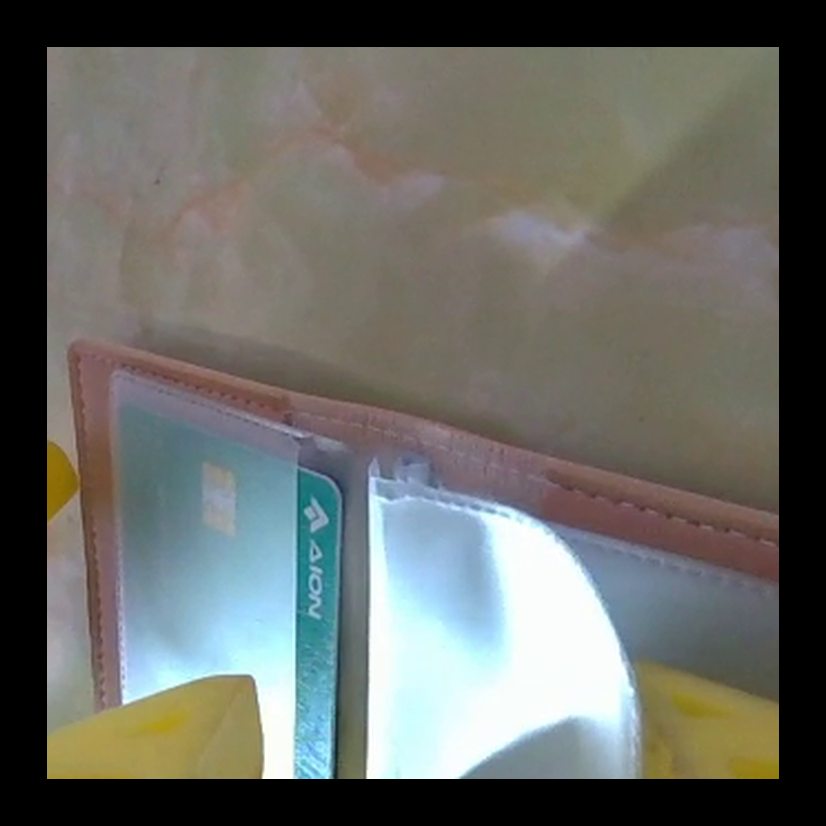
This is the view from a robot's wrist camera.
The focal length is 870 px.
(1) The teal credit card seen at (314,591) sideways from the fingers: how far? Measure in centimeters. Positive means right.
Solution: -1.6
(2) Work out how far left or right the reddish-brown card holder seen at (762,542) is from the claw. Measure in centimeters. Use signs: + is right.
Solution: 3.5
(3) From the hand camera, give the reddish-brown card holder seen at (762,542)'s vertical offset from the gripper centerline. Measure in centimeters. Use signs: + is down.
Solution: -1.7
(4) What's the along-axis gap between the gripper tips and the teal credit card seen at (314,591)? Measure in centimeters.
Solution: 3.3
